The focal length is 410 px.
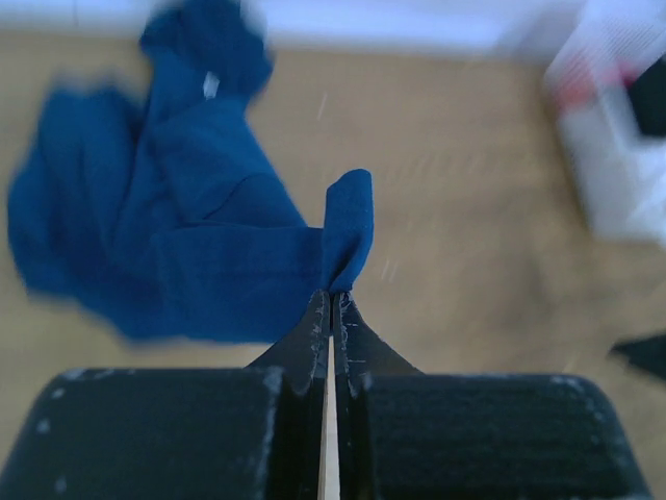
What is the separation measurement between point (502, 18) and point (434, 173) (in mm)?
248

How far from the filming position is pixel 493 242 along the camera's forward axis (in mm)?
546

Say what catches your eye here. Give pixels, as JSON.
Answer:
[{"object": "blue t-shirt", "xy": [187, 240]}]

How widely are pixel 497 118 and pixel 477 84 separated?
0.199 ft

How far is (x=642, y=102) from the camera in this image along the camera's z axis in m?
0.57

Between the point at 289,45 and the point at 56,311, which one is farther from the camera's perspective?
the point at 289,45

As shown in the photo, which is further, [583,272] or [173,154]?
[583,272]

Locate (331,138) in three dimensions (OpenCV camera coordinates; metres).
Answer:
(-0.004, -0.133, 0.508)

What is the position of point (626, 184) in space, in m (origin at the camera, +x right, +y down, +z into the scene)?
(0.379, -0.076, 0.520)

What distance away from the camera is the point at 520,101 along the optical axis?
0.64 m

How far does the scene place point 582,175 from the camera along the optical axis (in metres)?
0.58

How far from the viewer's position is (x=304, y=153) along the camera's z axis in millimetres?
490

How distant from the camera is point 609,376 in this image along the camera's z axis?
1.792 ft

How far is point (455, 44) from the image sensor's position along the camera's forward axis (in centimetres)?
60.5

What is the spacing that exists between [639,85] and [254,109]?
0.55 metres

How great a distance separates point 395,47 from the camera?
582mm

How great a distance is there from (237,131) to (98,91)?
0.15 metres

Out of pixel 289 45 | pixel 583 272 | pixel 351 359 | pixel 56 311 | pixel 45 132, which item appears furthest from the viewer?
pixel 583 272
